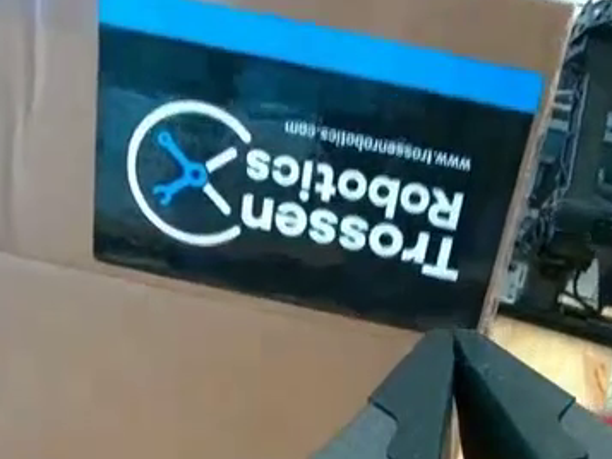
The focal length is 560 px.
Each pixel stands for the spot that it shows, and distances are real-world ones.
Q1. Between pixel [4, 259] and pixel [18, 103], what's the distance?
A1. Approx. 0.060 metres

Q2. Distance, pixel [144, 160] to pixel [162, 170]?
A2. Approx. 0.007 metres

Q3. I'd like the distance from the camera to pixel [144, 160].
A3. Approx. 0.200 metres

Q4. Along the viewing direction, how far away is pixel [369, 2]?
A4. Approx. 0.165 metres

